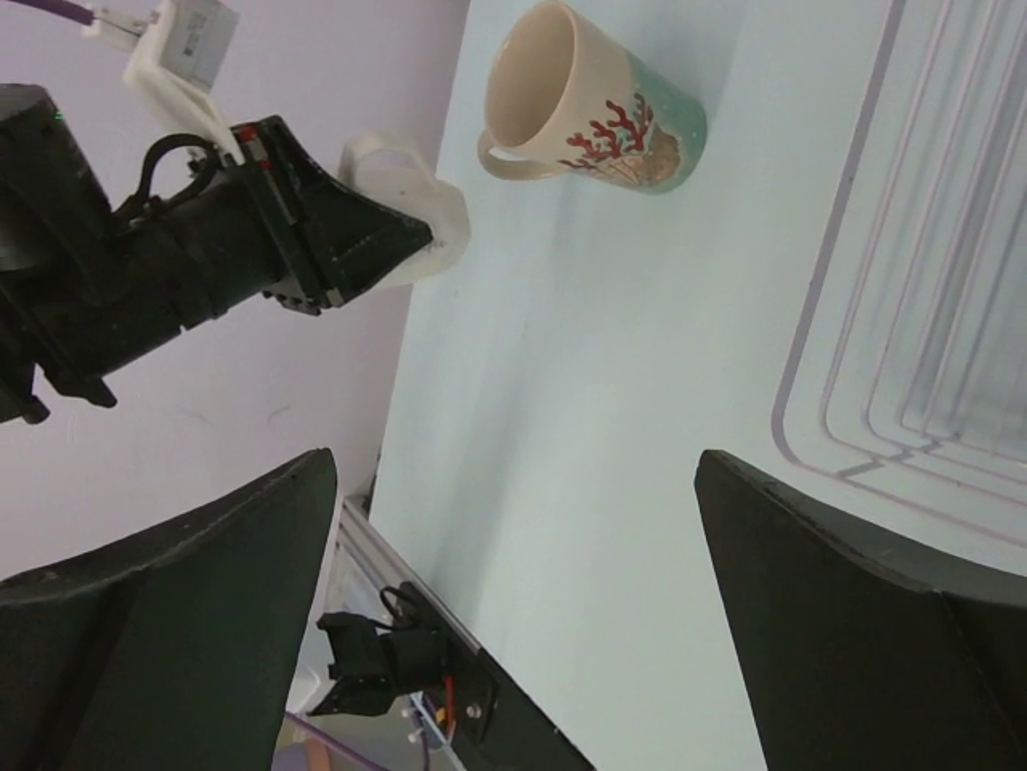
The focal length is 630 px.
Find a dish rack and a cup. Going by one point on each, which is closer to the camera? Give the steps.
Dish rack: pixel (907, 357), depth ~ 33.1 cm
Cup: pixel (575, 105), depth ~ 36.6 cm
Comparison: 33.1 < 36.6
Answer: dish rack
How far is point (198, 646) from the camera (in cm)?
8.7
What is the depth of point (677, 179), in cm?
45.4
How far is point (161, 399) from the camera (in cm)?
72.5
